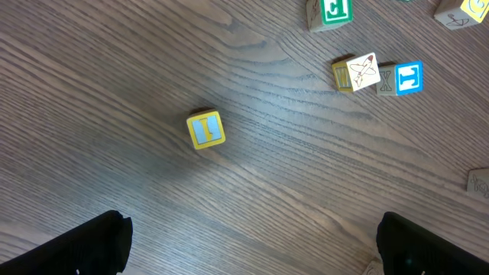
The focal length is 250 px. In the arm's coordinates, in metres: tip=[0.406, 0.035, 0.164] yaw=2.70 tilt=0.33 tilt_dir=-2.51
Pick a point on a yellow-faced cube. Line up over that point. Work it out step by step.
Yellow-faced cube: at (204, 124)
Spot straight below the gripper: (218, 143)
Gap right in the image ≈ -0.016 m
Gap up in the image ≈ 0.024 m
Image right, in the arm's axes = (cos(yaw), sin(yaw)) = (cos(2.70), sin(2.70)) = (-0.904, 0.427)
Image up, in the arm's axes = (-sin(yaw), cos(yaw)) = (-0.427, -0.904)
Move = gap right × image right + gap up × image up = -0.016 × (-0.904, 0.427) + 0.024 × (-0.427, -0.904) = (0.004, -0.029) m
Goal = tip + move = (0.406, 0.035) + (0.004, -0.029) = (0.410, 0.006) m
Distance to move = √(0.004² + (-0.029)²) = 0.029 m
Lined up before the move (within 0.02 m)? 0.029 ≥ 0.02, so no
